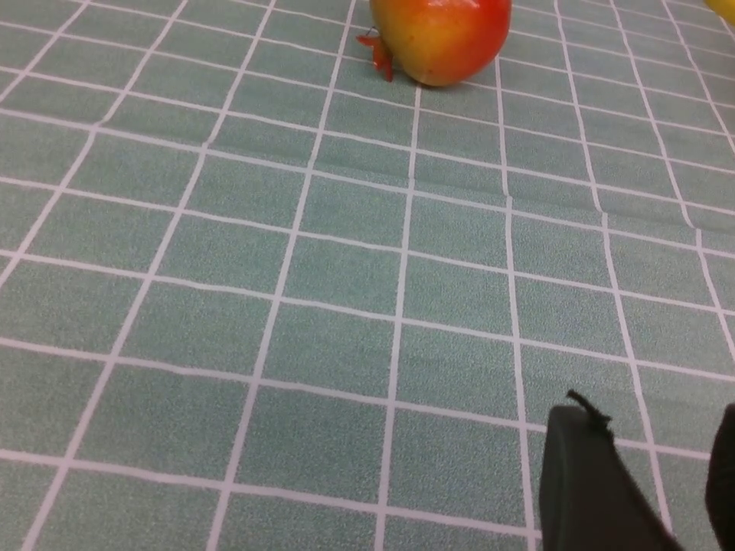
Input: camera to the surface at (110, 93) distance pls
Tell me briefly.
Output: Along the camera's viewing axis, the surface at (110, 93) is 0.343 metres out.
Input: How far away from the viewer does the surface at (66, 314) sit? Tell me briefly.
Output: Measured from the camera, the surface at (66, 314) is 0.248 metres away.
Input: How far into the scene is the surface at (475, 26), counting from the camera? Tell me briefly.
Output: From the viewpoint of this photo, the surface at (475, 26) is 0.360 metres away.
Input: Could you check if the surface at (616, 87) is closer to the camera than 0.22 metres?
Output: no
